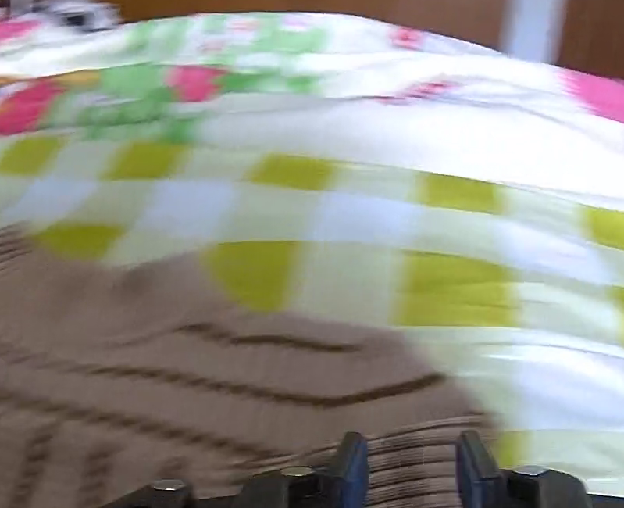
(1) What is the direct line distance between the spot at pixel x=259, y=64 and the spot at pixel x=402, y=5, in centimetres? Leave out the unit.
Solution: 135.4
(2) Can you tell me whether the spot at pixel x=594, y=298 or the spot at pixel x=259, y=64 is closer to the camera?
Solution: spot at pixel x=594, y=298
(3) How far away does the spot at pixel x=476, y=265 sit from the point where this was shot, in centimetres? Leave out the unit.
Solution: 29.5
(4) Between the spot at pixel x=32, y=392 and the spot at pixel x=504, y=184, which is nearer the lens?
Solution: spot at pixel x=32, y=392
